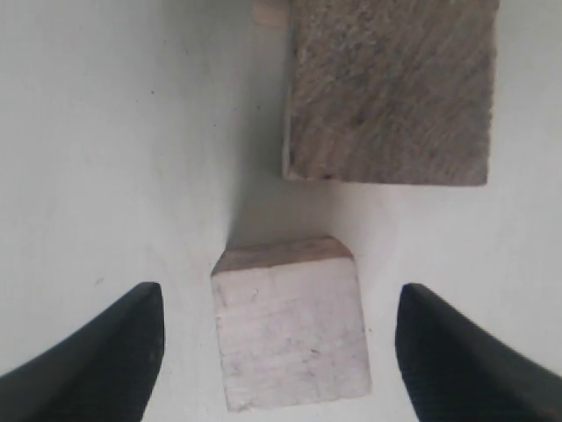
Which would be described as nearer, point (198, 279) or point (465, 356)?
point (465, 356)

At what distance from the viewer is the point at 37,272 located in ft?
0.50

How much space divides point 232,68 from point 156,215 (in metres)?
0.06

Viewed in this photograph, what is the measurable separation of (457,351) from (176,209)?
100mm

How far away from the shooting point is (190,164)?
0.15 metres

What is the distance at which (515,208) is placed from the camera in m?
0.15

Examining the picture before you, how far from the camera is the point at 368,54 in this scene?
98mm

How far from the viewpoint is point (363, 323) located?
107 millimetres

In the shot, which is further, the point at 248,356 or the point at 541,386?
the point at 248,356

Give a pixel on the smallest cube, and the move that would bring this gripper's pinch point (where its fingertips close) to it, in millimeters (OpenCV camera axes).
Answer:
[291,322], offset (3, -1, -15)

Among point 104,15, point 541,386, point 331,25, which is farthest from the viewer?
point 104,15

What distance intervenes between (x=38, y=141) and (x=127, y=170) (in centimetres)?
3.1

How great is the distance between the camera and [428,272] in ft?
0.51

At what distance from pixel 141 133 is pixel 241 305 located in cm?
7.6

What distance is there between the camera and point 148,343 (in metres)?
0.11

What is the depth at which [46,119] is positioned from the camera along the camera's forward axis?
148 mm

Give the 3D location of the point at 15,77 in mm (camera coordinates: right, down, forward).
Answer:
(-89, -40, 147)

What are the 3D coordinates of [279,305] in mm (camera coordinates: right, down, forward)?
(0, 26, 105)
